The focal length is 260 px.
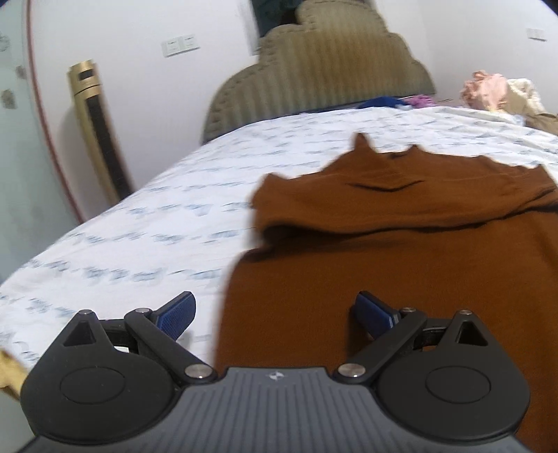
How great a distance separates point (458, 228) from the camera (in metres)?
0.197

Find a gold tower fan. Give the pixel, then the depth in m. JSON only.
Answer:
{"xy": [95, 132], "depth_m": 0.760}

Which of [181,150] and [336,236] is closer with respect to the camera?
[336,236]

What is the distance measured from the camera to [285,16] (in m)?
1.180

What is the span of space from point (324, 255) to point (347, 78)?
1.597 metres

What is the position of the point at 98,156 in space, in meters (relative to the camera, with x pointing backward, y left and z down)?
(-0.800, 0.679, -0.286)

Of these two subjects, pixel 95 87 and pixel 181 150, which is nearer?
pixel 95 87

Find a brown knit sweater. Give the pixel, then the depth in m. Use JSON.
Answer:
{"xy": [400, 251], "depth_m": 0.189}

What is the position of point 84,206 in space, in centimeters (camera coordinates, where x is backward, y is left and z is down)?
(-100.7, 91.8, -12.1)

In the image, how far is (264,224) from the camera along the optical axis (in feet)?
0.713

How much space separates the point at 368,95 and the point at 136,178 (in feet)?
4.962

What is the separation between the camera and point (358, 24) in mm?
1265

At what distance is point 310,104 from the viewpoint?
4.443 feet

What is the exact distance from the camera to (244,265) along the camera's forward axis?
20.9 centimetres

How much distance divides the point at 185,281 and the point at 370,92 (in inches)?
70.43

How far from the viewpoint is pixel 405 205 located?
9.33 inches

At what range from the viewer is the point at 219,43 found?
104.5 cm

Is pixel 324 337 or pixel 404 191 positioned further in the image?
pixel 404 191

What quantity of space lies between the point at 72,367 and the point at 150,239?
25.6 centimetres
